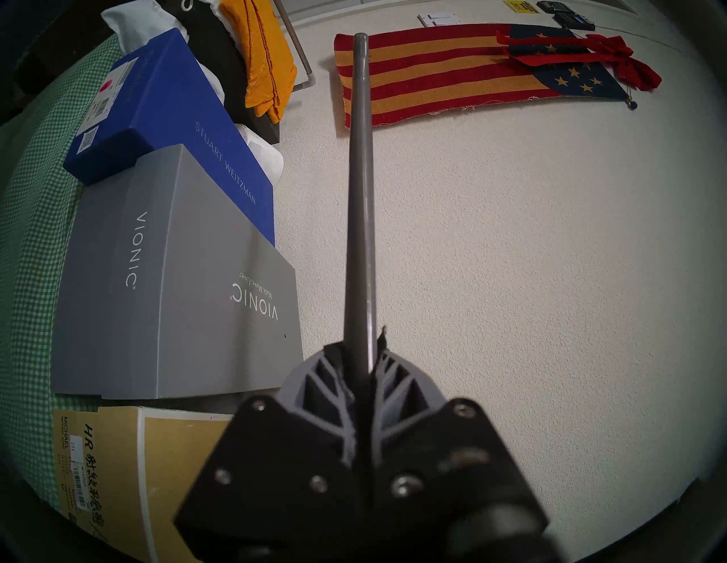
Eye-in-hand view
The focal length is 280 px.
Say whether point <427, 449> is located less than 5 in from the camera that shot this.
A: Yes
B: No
A: Yes
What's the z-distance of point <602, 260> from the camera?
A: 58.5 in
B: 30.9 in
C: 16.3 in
C: 16.3 in
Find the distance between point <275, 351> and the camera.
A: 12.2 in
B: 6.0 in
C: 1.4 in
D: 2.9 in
A: 12.2 in
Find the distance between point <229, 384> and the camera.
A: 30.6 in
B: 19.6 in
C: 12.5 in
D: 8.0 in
D: 8.0 in
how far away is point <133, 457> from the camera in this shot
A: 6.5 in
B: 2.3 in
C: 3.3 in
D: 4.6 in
D: 4.6 in
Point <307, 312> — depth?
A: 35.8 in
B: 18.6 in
B: 18.6 in
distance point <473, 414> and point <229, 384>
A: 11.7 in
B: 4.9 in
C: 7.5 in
C: 7.5 in
